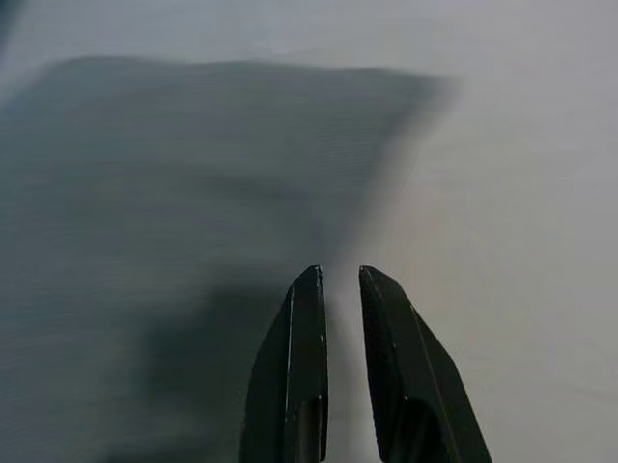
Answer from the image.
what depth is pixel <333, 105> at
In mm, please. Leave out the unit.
186

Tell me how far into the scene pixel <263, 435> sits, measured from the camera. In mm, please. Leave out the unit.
62

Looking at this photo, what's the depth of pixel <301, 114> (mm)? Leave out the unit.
182

